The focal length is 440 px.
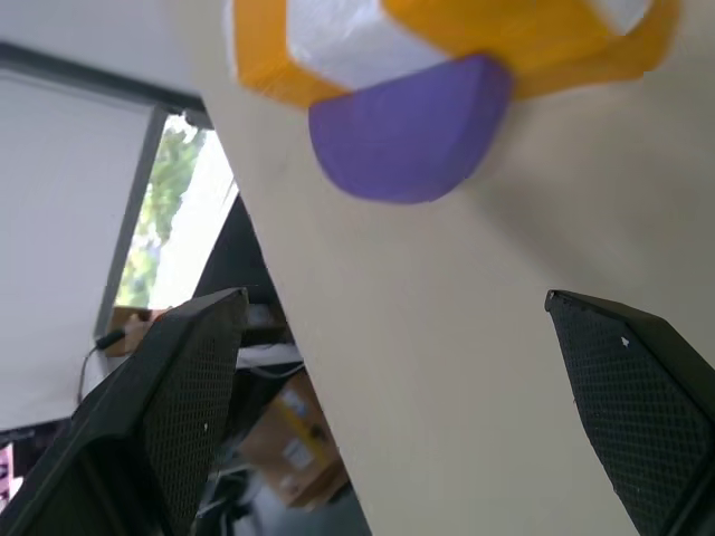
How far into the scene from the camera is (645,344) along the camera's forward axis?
0.229 ft

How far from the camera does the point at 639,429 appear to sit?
0.07 meters

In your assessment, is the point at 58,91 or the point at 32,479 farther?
the point at 58,91

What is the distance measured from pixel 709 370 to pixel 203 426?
8.0 centimetres

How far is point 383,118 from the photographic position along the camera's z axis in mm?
201

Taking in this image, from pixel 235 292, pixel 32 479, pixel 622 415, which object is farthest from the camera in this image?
pixel 235 292

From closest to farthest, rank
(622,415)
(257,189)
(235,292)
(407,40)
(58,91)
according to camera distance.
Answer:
(622,415) → (235,292) → (407,40) → (257,189) → (58,91)

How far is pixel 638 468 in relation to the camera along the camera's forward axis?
0.232 feet

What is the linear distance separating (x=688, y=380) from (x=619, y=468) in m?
0.02

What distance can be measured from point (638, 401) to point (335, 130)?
0.610 feet

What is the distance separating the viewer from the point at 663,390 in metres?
0.07

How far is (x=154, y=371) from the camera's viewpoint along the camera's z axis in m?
0.06

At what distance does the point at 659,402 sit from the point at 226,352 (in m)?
0.07

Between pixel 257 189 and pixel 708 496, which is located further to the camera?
pixel 257 189

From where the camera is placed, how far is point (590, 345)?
8.5 centimetres

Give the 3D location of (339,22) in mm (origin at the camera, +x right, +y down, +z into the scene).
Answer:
(-6, -90, 159)

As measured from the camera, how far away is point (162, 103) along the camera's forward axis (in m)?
0.92

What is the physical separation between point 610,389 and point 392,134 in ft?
0.49

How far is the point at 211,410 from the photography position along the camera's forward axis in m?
0.08

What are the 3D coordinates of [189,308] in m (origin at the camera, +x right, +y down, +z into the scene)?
(-0.030, 0.007, 0.081)

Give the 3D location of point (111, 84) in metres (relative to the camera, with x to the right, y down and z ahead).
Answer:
(-0.474, -0.360, 0.847)

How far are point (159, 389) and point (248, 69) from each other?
0.19 meters

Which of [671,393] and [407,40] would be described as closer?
[671,393]
